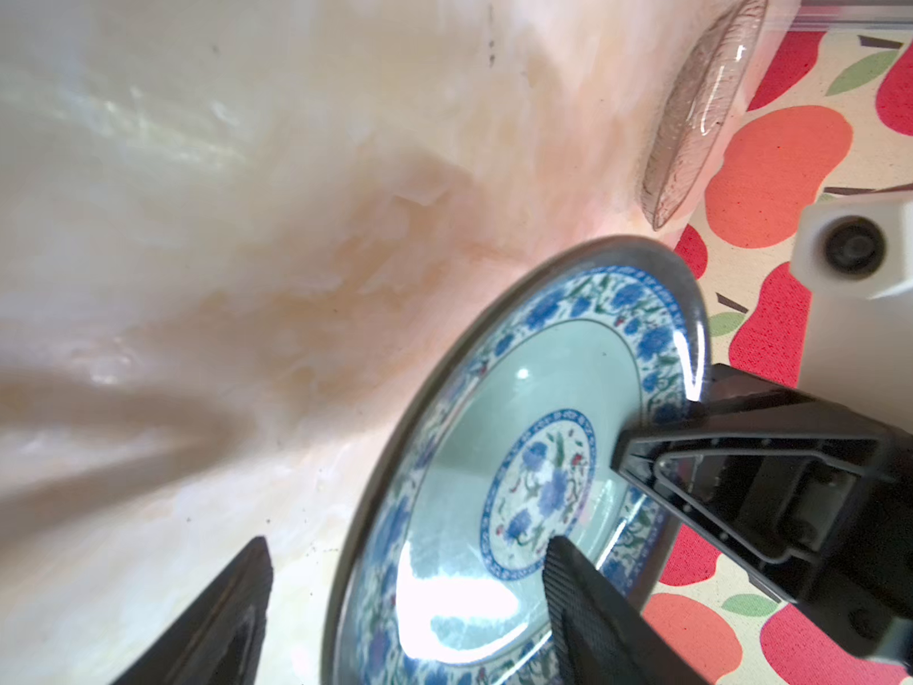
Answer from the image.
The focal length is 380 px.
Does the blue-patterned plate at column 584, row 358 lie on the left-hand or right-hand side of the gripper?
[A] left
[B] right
[B]

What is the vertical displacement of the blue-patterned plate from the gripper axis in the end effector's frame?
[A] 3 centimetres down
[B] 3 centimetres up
[B]

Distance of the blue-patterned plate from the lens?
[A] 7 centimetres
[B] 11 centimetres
[B]

